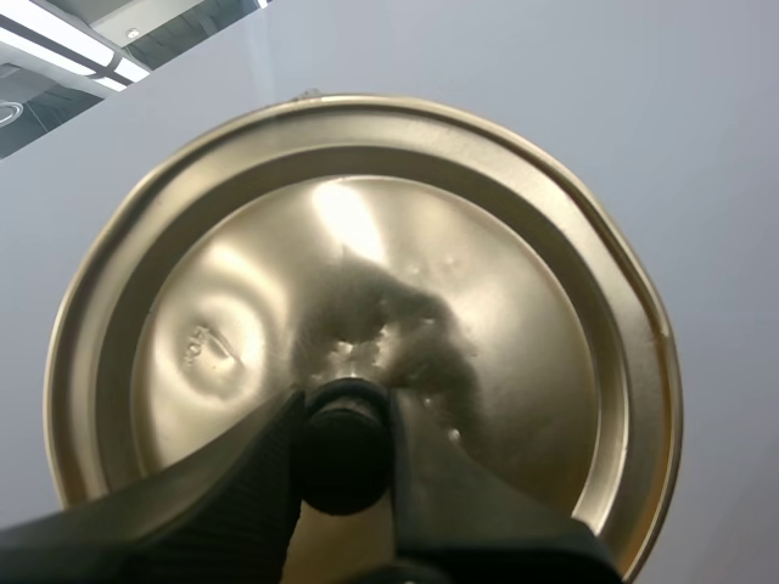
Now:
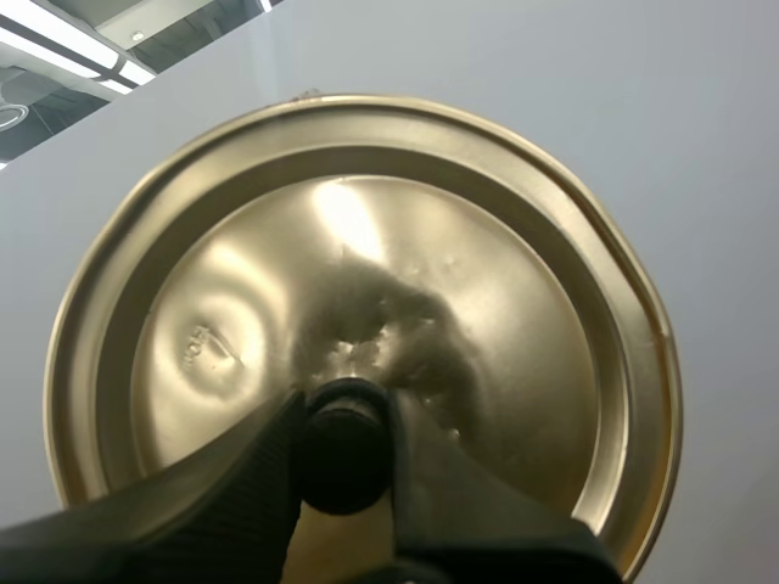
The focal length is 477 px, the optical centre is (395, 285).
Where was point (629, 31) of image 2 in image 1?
[624, 27]
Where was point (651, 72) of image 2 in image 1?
[646, 68]
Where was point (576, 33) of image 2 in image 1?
[571, 29]
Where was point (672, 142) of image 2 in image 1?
[666, 138]
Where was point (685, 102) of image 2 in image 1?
[680, 98]
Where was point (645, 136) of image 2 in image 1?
[640, 132]
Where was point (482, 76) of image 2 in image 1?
[477, 72]
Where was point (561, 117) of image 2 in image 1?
[556, 113]
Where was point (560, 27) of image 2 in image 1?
[555, 23]
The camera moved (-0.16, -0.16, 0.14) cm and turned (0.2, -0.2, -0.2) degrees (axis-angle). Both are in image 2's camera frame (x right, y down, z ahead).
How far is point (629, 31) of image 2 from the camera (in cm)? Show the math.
Same point in image 1: (624, 27)
Lens distortion: small
With the camera's turn undone = (624, 27) rotated by (-0.2, 0.2, 0.2) degrees = (627, 30)
Disparity in x = 627 - 629 = -2 px, too small to triangulate
Depth ~ 39.2 cm
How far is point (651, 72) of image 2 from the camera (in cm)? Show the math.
Same point in image 1: (646, 68)
Lens distortion: small
With the camera's turn undone = (646, 68) rotated by (-0.2, 0.2, 0.2) degrees = (648, 70)
Disparity in x = 648 - 651 = -3 px, too small to triangulate
Depth ~ 38.8 cm
